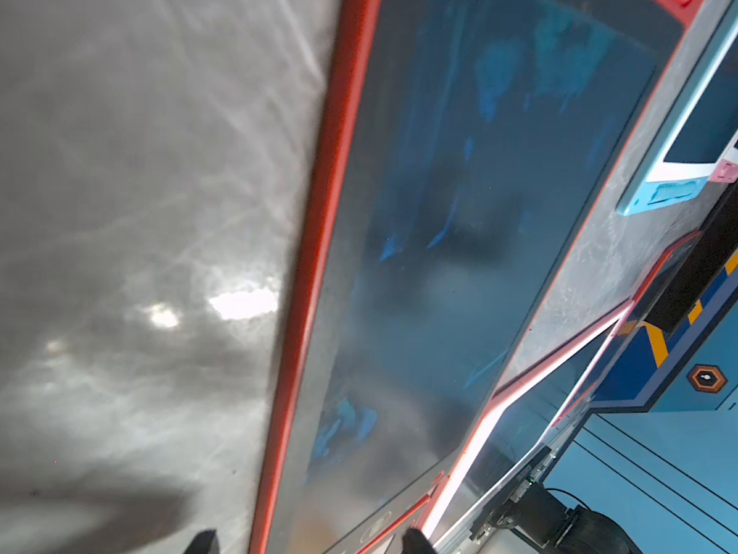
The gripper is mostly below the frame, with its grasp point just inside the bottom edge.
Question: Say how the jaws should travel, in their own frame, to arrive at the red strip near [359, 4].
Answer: right: 6 mm, then up: 98 mm, then forward: 6 mm

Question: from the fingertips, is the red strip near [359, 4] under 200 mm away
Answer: yes

